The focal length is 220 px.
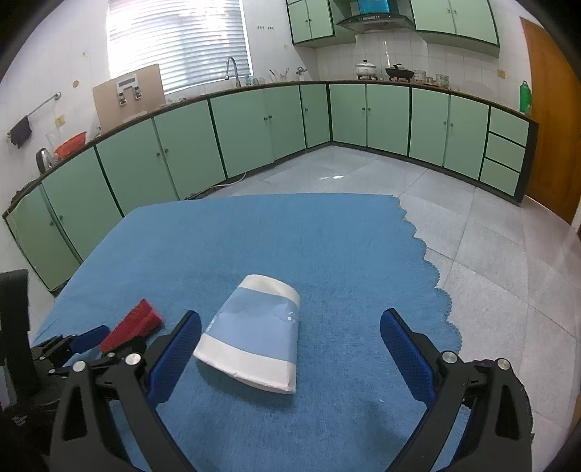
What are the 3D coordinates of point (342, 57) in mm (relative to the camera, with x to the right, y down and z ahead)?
(641, -2395, 2009)

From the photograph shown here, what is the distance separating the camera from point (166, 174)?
1328 mm

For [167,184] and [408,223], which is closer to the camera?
[408,223]

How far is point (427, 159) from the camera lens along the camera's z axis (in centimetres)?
163.8

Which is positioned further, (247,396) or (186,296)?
(186,296)

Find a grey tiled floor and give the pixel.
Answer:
(490,254)

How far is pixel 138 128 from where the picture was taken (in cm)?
103.8

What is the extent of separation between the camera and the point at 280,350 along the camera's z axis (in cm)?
12.6

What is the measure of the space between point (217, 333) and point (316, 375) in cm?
7.6

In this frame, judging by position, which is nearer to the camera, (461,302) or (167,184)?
(461,302)

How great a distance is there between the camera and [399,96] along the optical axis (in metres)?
1.481

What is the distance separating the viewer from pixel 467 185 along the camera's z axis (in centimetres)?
141.3

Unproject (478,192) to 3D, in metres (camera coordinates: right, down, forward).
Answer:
(1.526, -0.444, 1.307)

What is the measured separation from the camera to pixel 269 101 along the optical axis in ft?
5.229

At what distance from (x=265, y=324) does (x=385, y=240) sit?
0.167m

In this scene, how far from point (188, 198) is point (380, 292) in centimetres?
165.3

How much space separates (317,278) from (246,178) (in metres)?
1.801

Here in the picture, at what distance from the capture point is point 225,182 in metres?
1.719

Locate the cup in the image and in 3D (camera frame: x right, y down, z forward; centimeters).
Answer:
[419, 76], at (114.2, -152.5, 129.9)
